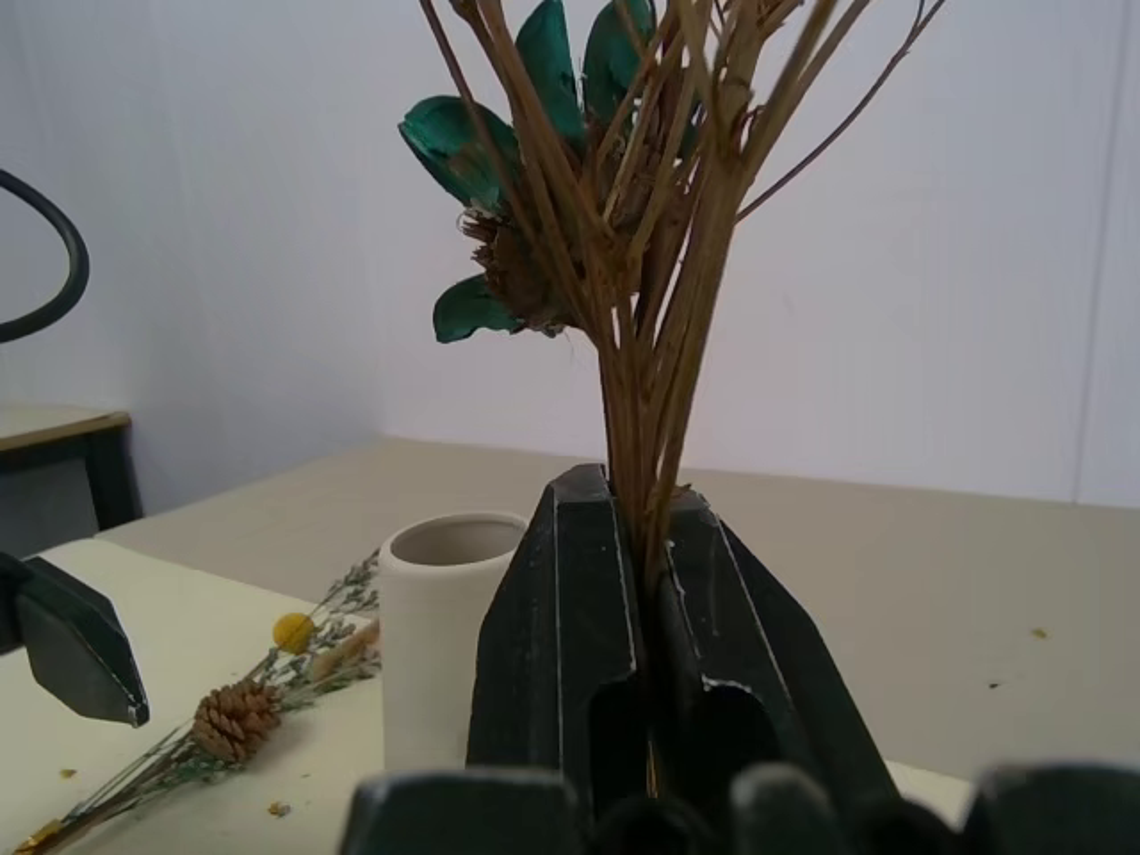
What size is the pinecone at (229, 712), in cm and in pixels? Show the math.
Actual span ≈ 3.7 cm
Endpoints: (208, 695), (264, 739)
Span in the image = sqrt((264 - 208)^2 + (739 - 695)^2) = 71 px
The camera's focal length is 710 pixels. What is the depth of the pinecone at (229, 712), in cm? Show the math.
Depth = focal length * actual span / span in the image = 710 * 3.7 / 71 = 37.0 cm
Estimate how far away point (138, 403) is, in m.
1.18
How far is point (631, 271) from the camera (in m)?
0.08
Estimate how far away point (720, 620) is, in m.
0.06
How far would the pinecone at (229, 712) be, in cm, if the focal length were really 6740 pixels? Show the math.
Depth = focal length * actual span / span in the image = 6740 * 3.7 / 71 = 351.2 cm
